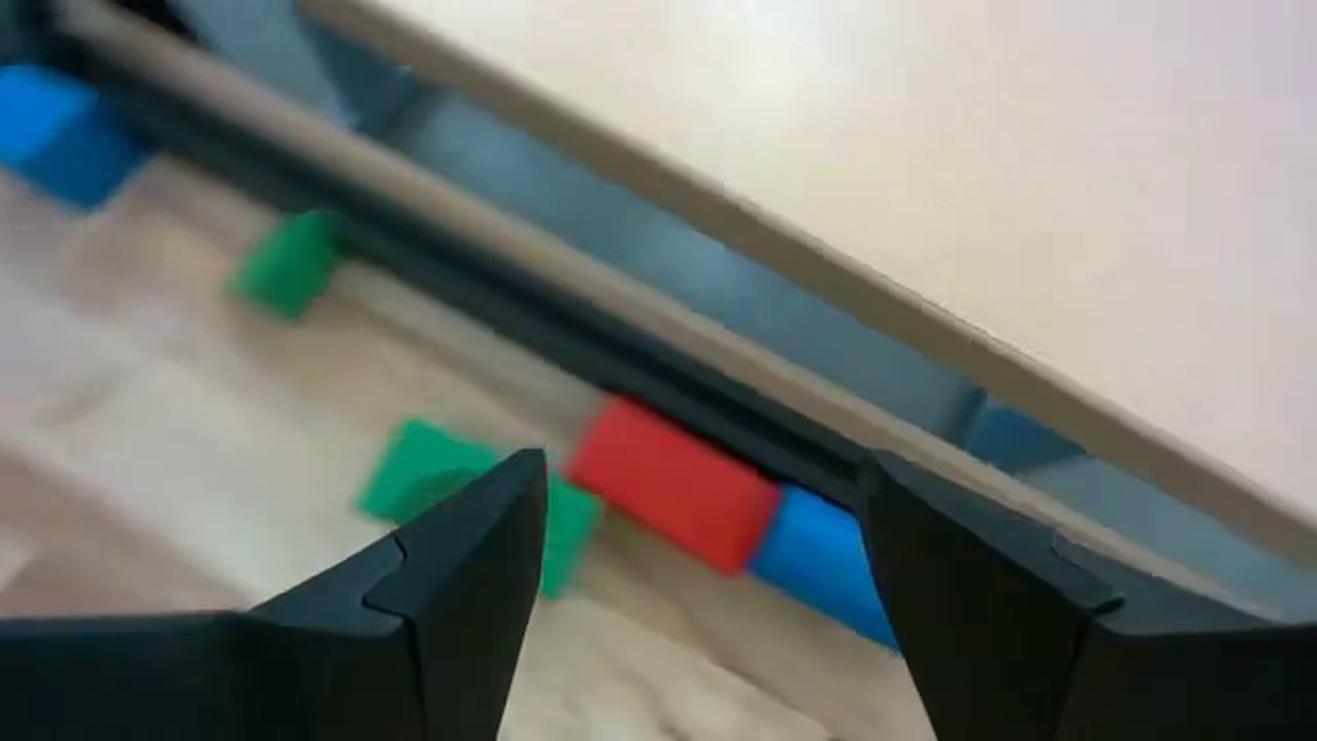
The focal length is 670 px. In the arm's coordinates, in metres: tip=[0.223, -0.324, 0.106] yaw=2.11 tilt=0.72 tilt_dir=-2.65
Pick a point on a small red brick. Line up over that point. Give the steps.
Small red brick: at (675, 488)
Where the gripper would land: (676, 550)
Error right in the image ≈ 0.000 m
Error up in the image ≈ 0.019 m
Image right, in the arm's axes = (cos(yaw), sin(yaw)) = (cos(2.11), sin(2.11)) = (-0.513, 0.858)
Image up, in the arm's axes = (-sin(yaw), cos(yaw)) = (-0.858, -0.513)
Move = error right × image right + error up × image up = 0.000 × (-0.513, 0.858) + 0.019 × (-0.858, -0.513) = (-0.016, -0.010) m
Target = tip + move = (0.223, -0.324) + (-0.016, -0.010) = (0.207, -0.334) m
Distance to move = √((-0.016)² + (-0.010)²) = 0.019 m
Lined up to begin with (within 0.02 m)? 0.019 < 0.02, so yes
